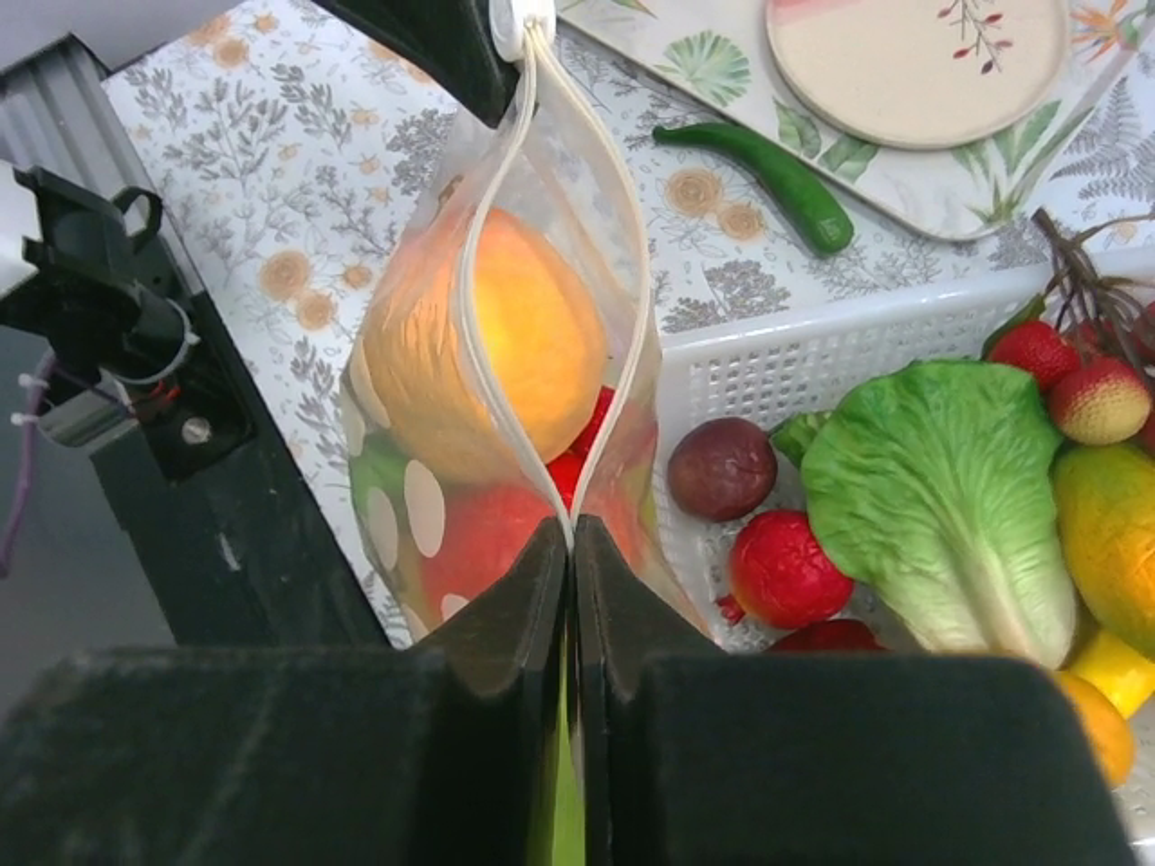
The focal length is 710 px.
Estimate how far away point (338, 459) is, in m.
0.48
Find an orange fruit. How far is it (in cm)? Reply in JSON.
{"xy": [1108, 731], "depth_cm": 29.2}
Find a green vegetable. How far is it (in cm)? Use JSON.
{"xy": [928, 464], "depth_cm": 34.0}
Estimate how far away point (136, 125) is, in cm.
56.9
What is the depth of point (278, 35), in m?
0.58
